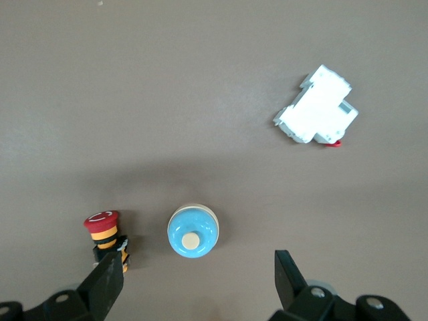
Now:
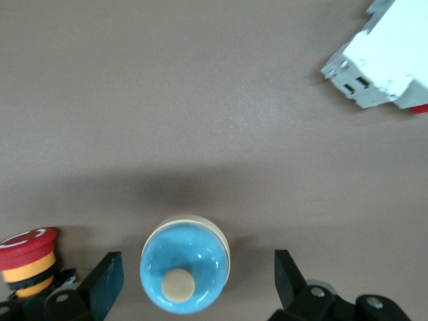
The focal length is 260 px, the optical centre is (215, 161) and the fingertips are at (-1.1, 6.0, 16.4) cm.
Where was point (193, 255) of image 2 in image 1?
[198, 225]
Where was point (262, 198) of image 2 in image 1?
[238, 193]
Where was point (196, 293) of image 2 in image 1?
[200, 245]
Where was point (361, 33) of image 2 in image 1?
[289, 106]
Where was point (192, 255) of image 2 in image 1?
[198, 226]
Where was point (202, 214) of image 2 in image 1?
[203, 202]
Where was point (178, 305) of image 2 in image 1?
[190, 252]
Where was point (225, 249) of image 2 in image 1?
[216, 222]
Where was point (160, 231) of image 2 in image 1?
[179, 212]
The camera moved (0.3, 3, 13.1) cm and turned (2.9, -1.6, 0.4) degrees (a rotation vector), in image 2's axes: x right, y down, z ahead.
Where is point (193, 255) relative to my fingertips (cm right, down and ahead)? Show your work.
In image 1: (198, 225)
Lens distortion: small
Corrected for the turn = (198, 225) rotated by (-2.9, 1.6, -0.4) degrees = (206, 239)
Disparity in y = 239 − 255 = -16 px
Pixels from centre = 239 − 161 = 78 px
Depth = (focal length × move down − pixels from centre × move ahead) ÷ disparity = (260 × 3 − 78 × 13.1) ÷ (-16) = (780 − 1021.8) ÷ (-16) = -241.8 ÷ (-16) = 15.1 cm
Right of the camera = (x − centre x) × depth ÷ focal length = (193 − 215) × 15.1 ÷ 260 = -1.3 cm
Down from the camera = (y − centre y) × depth ÷ focal length = (255 − 161) × 15.1 ÷ 260 = 5.5 cm
From the fingertips = (right, down, depth) − fingertips = (-1.3, 5.5, 15.1) − (-1.1, 6.0, 16.4) = (-0.2, -0.5, -1.3) cm
Between the fingers? yes
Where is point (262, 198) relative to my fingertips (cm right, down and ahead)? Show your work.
In image 1: (238, 193)
Lens distortion: small, but the parallax is too slight for a reliable depth
Estimated depth ≈ 19.0 cm
Right of the camera = (x − centre x) × depth ÷ focal length = (262 − 215) × 19.0 ÷ 260 = 3.4 cm
Down from the camera = (y − centre y) × depth ÷ focal length = (198 − 161) × 19.0 ÷ 260 = 2.7 cm
From the fingertips = (right, down, depth) − fingertips = (3.4, 2.7, 19.0) − (-1.1, 6.0, 16.4) = (4.5, -3.3, 2.6) cm
Between the fingers? no
